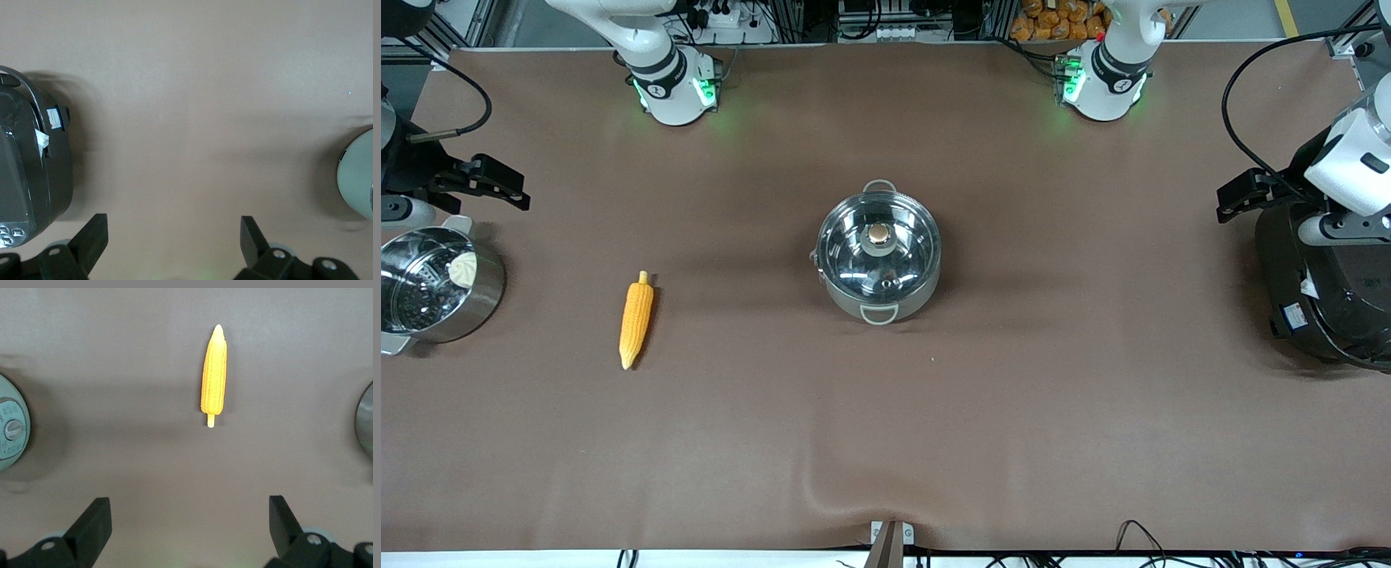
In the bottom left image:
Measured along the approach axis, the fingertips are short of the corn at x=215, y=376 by 38.0 cm.
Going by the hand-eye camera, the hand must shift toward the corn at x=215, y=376 up.
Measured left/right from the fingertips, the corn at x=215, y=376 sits 2.7 cm right.
